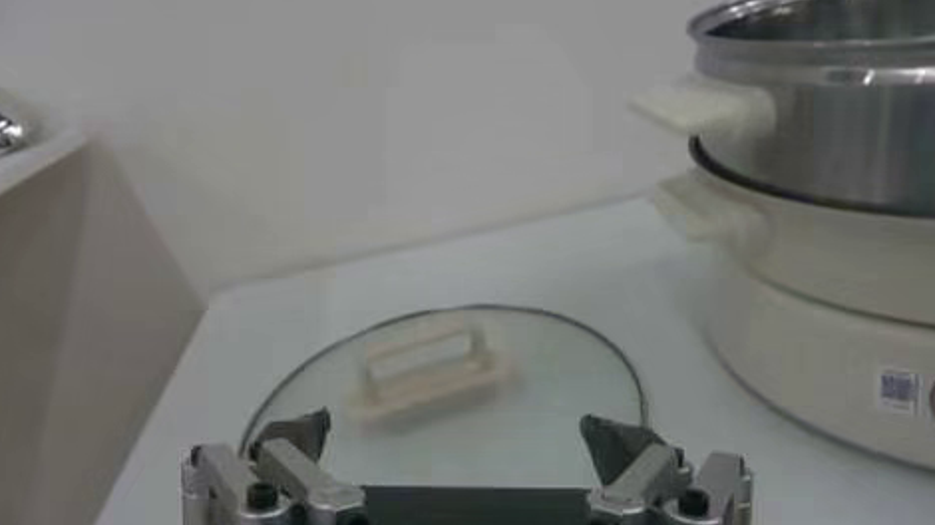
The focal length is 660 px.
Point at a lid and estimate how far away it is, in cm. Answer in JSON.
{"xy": [456, 390], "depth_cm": 44.4}
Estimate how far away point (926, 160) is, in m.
0.26
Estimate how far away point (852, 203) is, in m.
0.29
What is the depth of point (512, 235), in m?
0.69
